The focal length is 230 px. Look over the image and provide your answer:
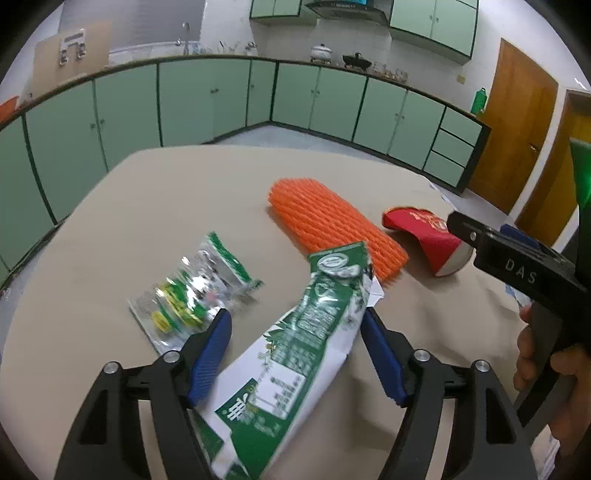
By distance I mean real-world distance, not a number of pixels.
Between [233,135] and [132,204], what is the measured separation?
1949mm

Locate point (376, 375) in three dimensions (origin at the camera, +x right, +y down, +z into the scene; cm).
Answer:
(5.0, 7.8, 12.1)

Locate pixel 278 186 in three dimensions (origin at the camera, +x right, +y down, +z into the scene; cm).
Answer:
(-1.7, -6.4, 21.8)

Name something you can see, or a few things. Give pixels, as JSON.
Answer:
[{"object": "orange foam net", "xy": [332, 229]}]

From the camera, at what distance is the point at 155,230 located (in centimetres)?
18.2

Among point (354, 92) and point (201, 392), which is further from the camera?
point (354, 92)

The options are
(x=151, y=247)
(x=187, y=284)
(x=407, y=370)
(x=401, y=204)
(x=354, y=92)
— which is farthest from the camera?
(x=354, y=92)

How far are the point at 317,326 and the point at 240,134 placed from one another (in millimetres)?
2201

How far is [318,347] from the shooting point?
89 mm

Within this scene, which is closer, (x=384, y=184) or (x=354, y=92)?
(x=384, y=184)

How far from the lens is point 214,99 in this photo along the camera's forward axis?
1370 millimetres

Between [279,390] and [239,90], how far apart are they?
2095 millimetres

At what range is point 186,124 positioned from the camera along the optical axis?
129.6 cm

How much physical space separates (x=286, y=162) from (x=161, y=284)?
0.246 metres

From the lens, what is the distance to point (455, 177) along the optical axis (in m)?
1.622

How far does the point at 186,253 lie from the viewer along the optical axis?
169mm

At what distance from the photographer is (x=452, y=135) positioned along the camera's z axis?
1.420m

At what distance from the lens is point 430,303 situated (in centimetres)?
16.5
